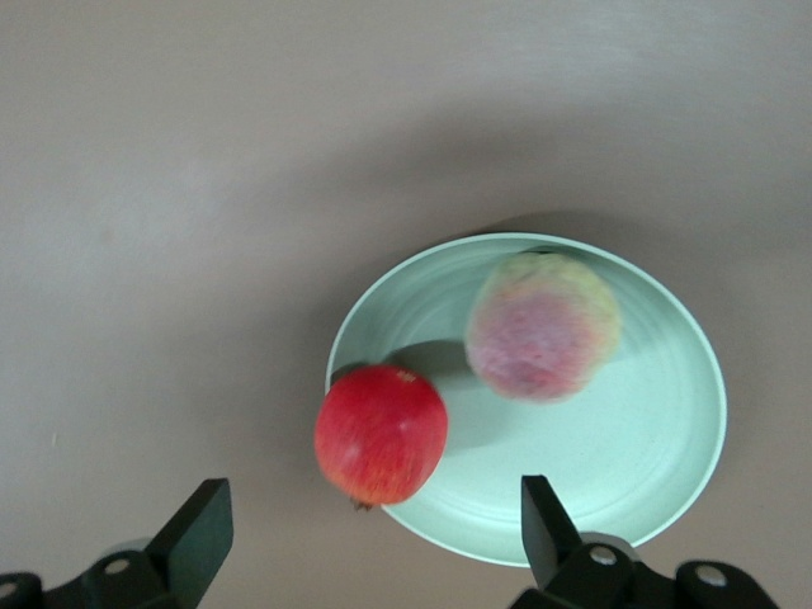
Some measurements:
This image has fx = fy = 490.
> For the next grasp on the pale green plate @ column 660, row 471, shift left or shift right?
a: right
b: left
a: right
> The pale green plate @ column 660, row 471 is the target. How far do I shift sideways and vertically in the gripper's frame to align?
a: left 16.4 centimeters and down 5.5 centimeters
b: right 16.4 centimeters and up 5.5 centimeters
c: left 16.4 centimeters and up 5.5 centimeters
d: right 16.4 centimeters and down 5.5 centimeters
d: right 16.4 centimeters and down 5.5 centimeters
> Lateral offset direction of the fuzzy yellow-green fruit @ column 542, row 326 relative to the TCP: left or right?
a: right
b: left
a: right
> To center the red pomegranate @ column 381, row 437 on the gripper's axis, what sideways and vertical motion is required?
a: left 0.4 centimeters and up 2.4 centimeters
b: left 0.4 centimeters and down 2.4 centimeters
b: left 0.4 centimeters and down 2.4 centimeters
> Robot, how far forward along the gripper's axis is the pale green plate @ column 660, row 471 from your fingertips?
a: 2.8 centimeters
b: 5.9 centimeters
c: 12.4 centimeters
c: 12.4 centimeters
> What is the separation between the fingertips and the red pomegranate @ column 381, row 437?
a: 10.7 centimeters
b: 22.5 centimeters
a: 10.7 centimeters
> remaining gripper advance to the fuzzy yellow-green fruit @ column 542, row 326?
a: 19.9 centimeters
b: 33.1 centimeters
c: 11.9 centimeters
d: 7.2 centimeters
d: 7.2 centimeters
